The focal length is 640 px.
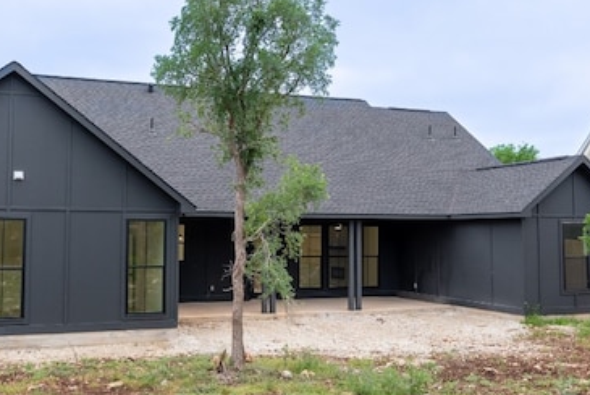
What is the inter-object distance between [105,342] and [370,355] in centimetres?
466

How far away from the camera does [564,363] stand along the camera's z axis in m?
10.1

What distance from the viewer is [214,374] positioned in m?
8.75

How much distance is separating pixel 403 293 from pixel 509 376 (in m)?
10.3

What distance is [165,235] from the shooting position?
12.1 m

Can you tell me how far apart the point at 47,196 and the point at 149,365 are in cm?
370

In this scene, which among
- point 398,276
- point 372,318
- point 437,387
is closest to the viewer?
point 437,387

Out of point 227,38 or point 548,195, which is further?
point 548,195

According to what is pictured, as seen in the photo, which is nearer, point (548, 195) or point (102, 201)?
point (102, 201)

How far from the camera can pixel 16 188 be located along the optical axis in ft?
35.5

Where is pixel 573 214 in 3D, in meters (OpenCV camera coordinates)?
(6.65, 0.40, 16.10)

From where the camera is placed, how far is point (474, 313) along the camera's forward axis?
16.2m

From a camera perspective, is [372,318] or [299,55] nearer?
[299,55]

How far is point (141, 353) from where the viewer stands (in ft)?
34.6

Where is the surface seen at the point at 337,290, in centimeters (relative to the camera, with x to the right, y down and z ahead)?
(117, 266, 1857)

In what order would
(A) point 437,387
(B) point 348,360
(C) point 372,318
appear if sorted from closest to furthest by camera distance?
(A) point 437,387 < (B) point 348,360 < (C) point 372,318

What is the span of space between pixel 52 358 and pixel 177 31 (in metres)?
5.50

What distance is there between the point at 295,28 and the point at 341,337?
630 centimetres

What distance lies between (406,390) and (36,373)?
506 cm

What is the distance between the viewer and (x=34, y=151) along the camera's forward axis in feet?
36.0

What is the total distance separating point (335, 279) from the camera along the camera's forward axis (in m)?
18.6

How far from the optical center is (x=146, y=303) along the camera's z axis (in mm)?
11838

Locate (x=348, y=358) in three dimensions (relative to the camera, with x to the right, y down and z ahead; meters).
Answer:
(0.83, 2.56, 10.37)
